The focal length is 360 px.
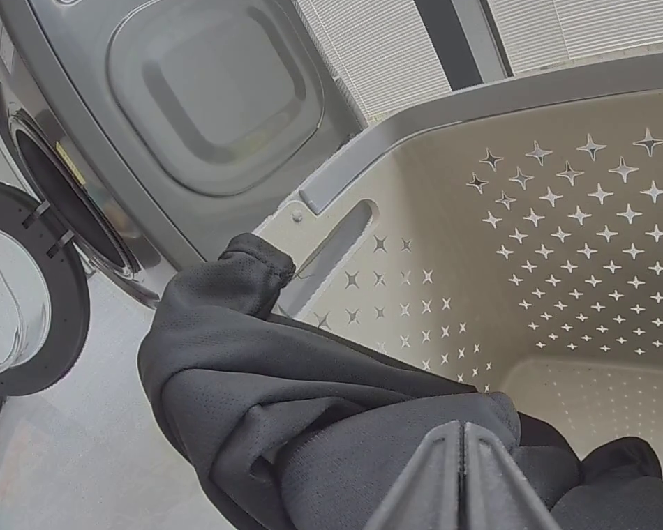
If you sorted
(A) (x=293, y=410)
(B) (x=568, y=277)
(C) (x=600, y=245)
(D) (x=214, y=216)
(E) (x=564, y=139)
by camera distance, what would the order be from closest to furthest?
(A) (x=293, y=410) < (E) (x=564, y=139) < (C) (x=600, y=245) < (B) (x=568, y=277) < (D) (x=214, y=216)

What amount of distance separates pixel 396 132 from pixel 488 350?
26.7 cm

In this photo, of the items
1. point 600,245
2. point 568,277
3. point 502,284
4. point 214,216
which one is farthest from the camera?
point 214,216

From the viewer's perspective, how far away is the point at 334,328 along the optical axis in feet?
0.905

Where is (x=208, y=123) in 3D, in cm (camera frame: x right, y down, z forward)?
(-15.4, -16.4, 42.7)

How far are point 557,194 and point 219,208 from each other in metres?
0.368

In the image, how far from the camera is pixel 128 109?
1.191 feet

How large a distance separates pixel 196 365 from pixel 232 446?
0.137 ft

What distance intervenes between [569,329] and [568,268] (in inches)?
4.01

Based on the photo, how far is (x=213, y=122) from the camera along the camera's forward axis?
43.1 centimetres

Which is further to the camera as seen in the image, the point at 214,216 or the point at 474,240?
the point at 214,216

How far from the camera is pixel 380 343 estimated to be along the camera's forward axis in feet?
0.998

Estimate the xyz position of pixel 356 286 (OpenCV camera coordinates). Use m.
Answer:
(0.019, 0.017, 0.287)

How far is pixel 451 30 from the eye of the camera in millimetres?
515

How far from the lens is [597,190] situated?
0.210 metres

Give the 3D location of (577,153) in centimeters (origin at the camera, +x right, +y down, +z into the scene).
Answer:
(16.6, -7.8, 20.3)

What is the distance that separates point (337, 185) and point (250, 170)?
0.763 feet

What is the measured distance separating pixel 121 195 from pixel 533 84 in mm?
391

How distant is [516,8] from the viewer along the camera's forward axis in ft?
1.672

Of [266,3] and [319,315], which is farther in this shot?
[266,3]

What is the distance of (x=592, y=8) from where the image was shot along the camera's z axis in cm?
42.3

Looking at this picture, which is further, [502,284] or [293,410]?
[502,284]

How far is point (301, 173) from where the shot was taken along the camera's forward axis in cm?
52.2
